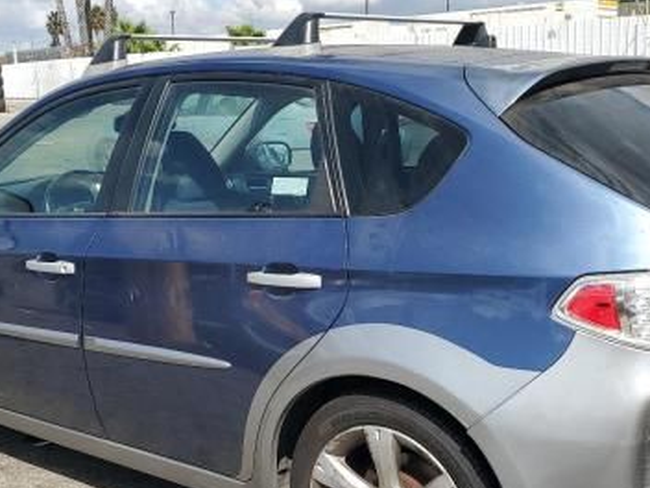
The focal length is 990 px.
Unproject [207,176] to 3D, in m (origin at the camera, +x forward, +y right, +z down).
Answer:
(3.22, -0.38, -0.22)

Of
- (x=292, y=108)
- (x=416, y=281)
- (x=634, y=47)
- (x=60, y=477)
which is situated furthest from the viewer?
(x=634, y=47)

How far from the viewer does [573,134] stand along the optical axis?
261 centimetres

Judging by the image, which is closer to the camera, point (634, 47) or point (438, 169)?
point (438, 169)

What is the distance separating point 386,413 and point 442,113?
0.82 meters

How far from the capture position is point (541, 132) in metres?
2.59

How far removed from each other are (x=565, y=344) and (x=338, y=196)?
31.5 inches

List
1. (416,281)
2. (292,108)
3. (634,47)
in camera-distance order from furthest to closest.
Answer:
1. (634,47)
2. (292,108)
3. (416,281)

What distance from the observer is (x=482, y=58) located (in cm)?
309

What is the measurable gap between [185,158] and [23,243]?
2.41 ft

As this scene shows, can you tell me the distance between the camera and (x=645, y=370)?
227cm

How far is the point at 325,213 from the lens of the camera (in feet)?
9.18

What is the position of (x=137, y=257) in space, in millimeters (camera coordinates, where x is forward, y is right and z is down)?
(3155, -597, 45)

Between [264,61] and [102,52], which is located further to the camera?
[102,52]

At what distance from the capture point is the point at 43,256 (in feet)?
11.4

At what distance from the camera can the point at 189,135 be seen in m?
3.35

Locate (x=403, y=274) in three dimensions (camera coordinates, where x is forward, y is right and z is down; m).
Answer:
(2.56, 0.20, 0.08)

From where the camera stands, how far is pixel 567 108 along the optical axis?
8.96ft

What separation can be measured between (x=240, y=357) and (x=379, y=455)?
1.73 ft

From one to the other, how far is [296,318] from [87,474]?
66.6 inches

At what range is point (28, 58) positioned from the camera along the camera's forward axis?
170 ft

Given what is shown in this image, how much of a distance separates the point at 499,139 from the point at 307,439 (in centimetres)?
100

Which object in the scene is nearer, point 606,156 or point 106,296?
point 606,156
